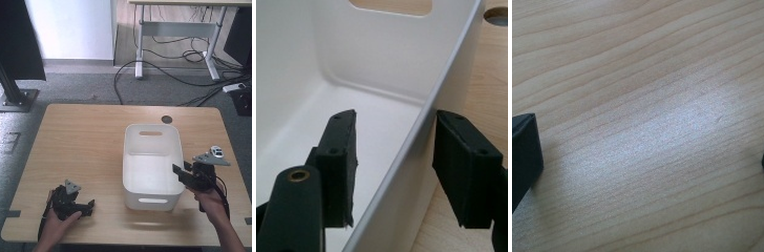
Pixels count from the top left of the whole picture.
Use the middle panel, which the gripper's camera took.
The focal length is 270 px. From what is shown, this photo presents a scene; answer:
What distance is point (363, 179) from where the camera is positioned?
230 mm

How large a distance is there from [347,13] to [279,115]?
12.1cm

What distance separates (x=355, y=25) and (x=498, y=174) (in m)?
0.222

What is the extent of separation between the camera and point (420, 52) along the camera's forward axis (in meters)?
0.250

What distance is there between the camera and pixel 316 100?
0.964ft

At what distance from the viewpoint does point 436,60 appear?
0.818 ft

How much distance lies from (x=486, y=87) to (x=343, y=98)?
0.510 ft

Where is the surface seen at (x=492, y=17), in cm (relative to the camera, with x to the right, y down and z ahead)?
(16.1, -15.8, 38.6)

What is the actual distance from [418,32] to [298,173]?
20.2cm

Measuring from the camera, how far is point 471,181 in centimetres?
7.8

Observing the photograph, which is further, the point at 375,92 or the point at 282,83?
the point at 375,92

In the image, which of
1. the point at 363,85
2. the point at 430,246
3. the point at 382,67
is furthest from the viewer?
the point at 363,85

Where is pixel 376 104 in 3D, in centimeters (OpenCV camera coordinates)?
(-0.6, -2.3, 28.4)

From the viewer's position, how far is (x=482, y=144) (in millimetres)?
79

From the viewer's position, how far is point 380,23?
248mm

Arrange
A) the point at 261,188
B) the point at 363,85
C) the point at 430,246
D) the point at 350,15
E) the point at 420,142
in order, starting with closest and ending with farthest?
the point at 420,142 → the point at 430,246 → the point at 261,188 → the point at 350,15 → the point at 363,85

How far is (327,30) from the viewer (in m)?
0.274

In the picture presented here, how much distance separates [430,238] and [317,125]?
0.149m

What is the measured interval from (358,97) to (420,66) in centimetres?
7.7

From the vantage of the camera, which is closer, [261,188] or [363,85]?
[261,188]

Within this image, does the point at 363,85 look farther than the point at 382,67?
Yes

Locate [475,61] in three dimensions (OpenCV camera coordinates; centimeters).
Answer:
(11.0, -7.6, 31.4)

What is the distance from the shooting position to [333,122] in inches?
3.60
